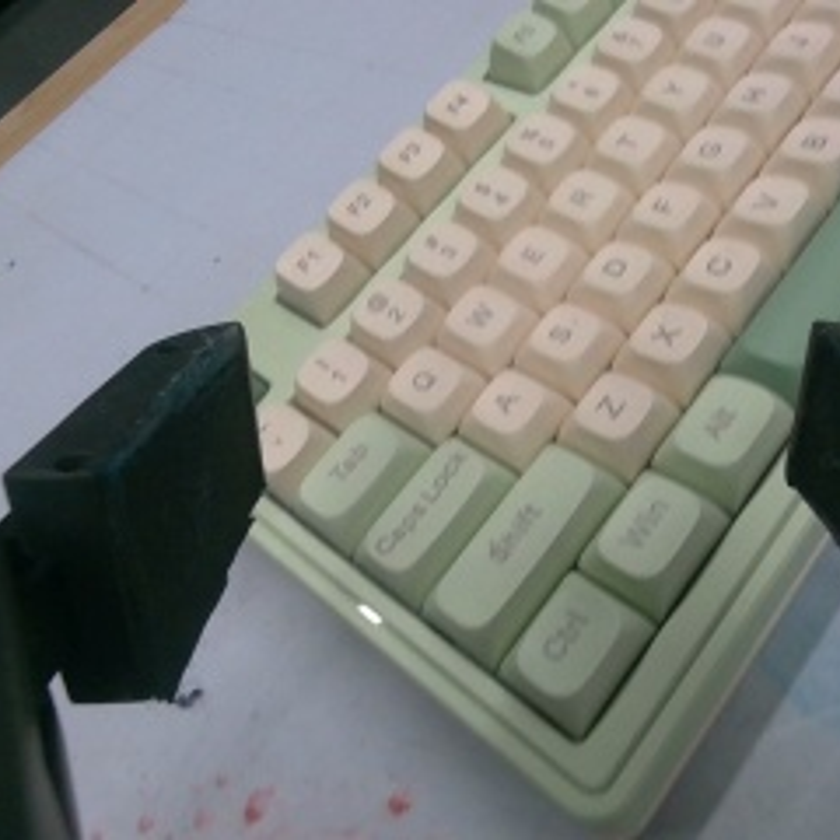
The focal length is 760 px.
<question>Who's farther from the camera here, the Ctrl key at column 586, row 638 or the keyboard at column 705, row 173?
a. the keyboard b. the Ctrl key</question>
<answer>a. the keyboard</answer>
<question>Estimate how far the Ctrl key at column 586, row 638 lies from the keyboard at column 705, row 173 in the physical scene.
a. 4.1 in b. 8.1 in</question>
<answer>a. 4.1 in</answer>
